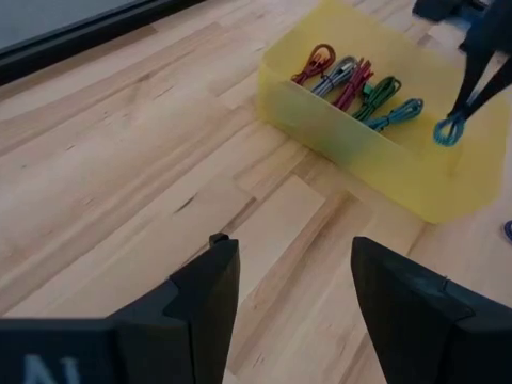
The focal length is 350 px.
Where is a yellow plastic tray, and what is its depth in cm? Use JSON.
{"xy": [438, 179], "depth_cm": 30.7}
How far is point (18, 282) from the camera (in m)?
0.242
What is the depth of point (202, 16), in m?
0.451
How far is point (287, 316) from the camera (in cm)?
27.8
